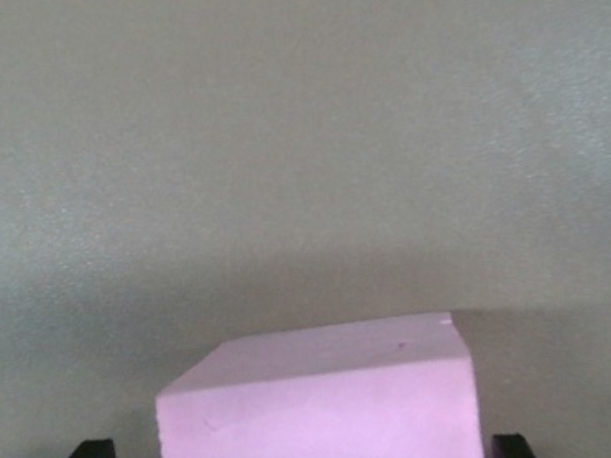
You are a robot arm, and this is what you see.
**Question:** At what distance from the camera does the small pink foam cube at 324,448 appear?
**Answer:** Roughly 11.5 cm.

**Question:** Please report the distance between the lens and pixel 414,240.
**Answer:** Roughly 17.5 cm.

**Question:** Is pixel 610,12 in front of pixel 66,204, as seen from the camera? (Y/N)
**Answer:** Y.

**Question:** Depth to pixel 358,276, please.
**Answer:** Roughly 17.8 cm.

